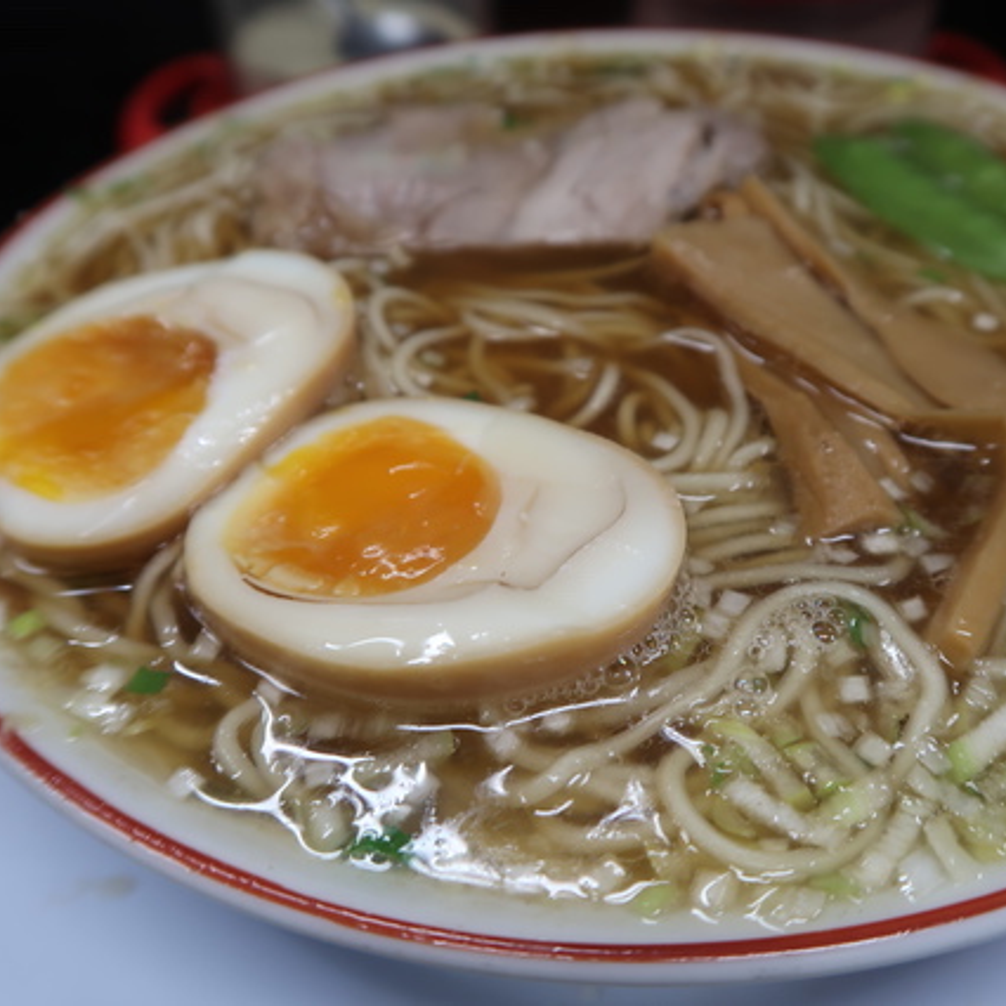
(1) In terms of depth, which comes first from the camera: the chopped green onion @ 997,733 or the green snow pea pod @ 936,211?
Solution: the chopped green onion
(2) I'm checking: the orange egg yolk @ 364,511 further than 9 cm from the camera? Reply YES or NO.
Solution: YES
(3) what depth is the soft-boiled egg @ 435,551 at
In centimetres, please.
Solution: 15.7 cm
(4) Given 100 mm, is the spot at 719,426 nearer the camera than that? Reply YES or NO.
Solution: NO
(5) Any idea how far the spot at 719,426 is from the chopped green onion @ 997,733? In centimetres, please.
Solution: 5.4 cm
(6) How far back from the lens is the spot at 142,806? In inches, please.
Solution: 5.7 in
